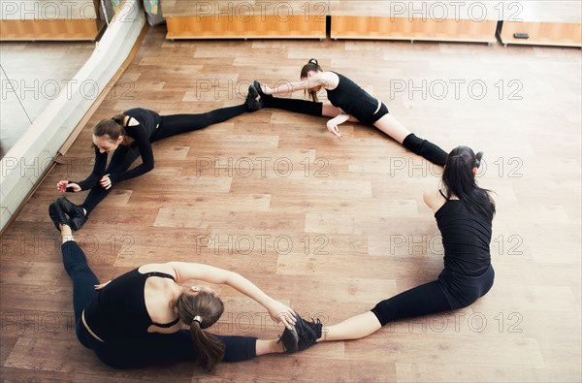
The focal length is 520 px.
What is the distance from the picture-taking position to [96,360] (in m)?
2.27

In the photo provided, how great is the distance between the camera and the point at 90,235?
2.78 m

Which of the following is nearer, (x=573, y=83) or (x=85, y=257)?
(x=85, y=257)

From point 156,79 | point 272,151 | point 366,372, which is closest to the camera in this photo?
point 366,372

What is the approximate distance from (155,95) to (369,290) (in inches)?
85.1

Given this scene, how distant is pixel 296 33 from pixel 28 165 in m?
2.27

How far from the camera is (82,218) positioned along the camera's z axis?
2799 millimetres

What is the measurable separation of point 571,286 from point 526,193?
0.64 m

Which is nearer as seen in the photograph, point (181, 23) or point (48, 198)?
point (48, 198)

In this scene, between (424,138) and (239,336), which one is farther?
(424,138)

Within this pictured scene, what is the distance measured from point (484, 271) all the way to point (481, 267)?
3 centimetres

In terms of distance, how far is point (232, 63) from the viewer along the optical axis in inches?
158

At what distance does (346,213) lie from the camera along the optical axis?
2834mm

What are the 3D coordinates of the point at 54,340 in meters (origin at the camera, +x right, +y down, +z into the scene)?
(-1.07, 0.68, 2.34)

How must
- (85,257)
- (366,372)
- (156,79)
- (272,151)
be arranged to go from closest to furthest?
(366,372) < (85,257) < (272,151) < (156,79)

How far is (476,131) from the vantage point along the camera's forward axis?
10.9 feet

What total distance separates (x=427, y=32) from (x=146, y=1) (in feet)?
7.50

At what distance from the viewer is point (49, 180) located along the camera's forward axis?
3111 millimetres

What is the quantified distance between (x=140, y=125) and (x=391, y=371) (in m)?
1.81

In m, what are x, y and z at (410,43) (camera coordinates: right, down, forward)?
(0.96, -1.19, 4.17)

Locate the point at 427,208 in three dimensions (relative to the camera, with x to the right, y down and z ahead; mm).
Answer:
(752, 96, 2857)

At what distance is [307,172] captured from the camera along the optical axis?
122 inches

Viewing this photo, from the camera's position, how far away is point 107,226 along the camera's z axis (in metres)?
2.83
